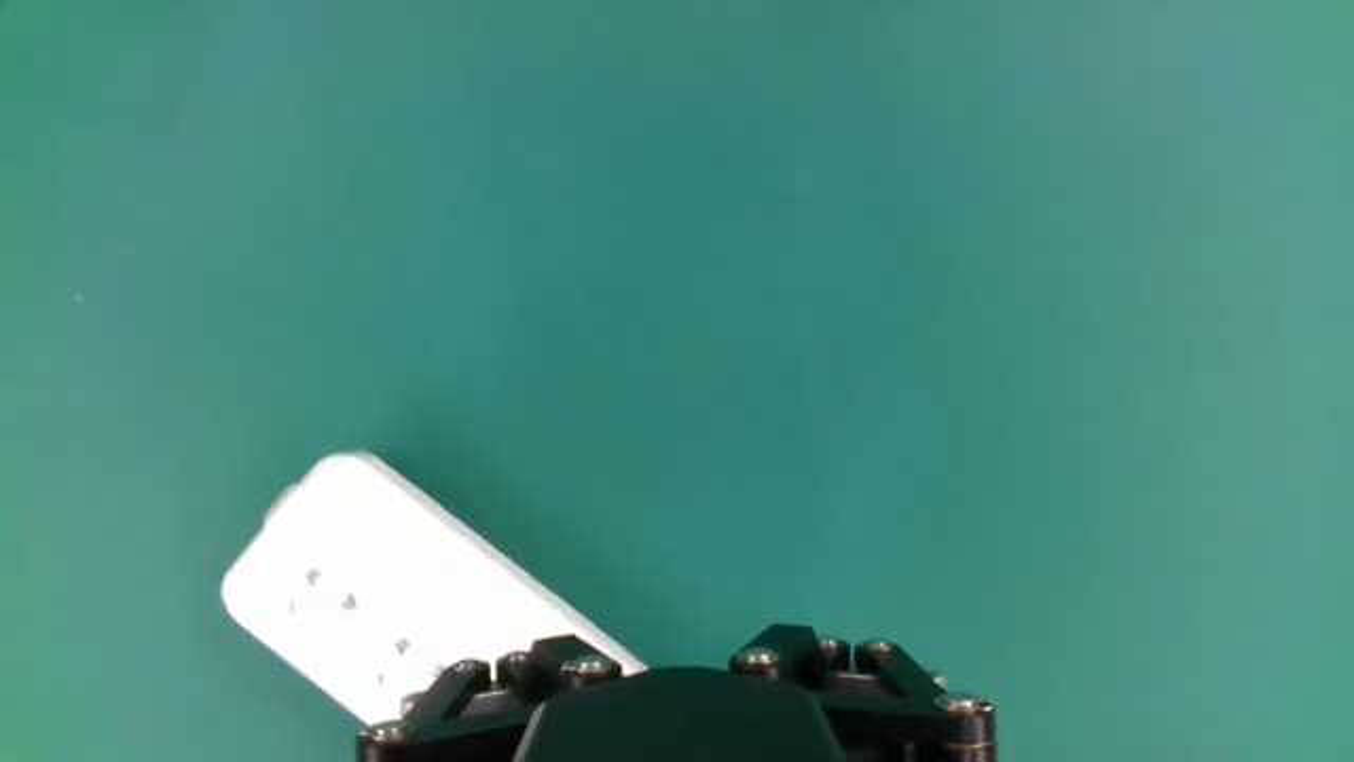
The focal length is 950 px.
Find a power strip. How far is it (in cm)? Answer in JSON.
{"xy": [369, 589], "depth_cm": 35.3}
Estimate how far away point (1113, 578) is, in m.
0.38
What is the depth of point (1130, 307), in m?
0.38
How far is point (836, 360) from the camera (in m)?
0.38
